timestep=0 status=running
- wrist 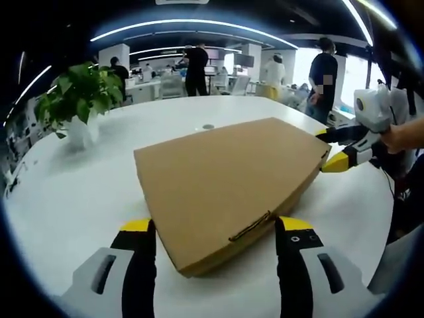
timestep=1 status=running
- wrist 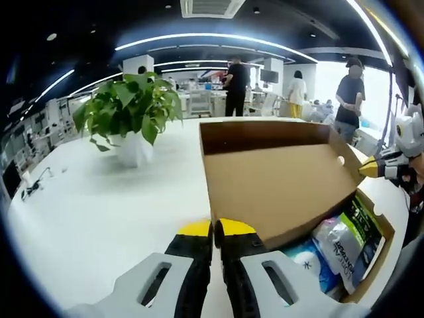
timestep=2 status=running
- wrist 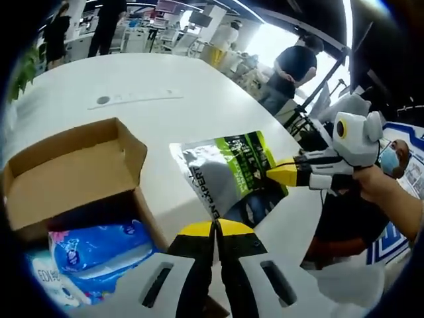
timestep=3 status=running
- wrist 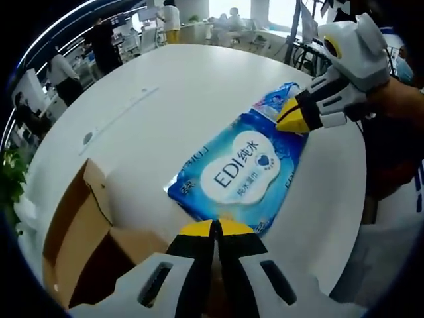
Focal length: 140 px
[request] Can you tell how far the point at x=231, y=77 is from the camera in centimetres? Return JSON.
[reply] {"value_cm": 34.0}
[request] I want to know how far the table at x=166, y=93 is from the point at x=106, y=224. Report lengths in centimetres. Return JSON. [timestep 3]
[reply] {"value_cm": 32.4}
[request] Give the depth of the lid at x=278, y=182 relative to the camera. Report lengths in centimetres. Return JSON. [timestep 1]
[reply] {"value_cm": 18.1}
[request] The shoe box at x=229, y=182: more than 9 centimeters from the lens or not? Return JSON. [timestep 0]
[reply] {"value": true}
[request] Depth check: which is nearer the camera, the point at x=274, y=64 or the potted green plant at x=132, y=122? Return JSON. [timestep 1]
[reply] {"value": "potted green plant at x=132, y=122"}
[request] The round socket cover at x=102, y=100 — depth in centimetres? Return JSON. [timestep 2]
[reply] {"value_cm": 25.9}
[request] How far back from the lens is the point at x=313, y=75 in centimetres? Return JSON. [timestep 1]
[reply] {"value_cm": 380.7}
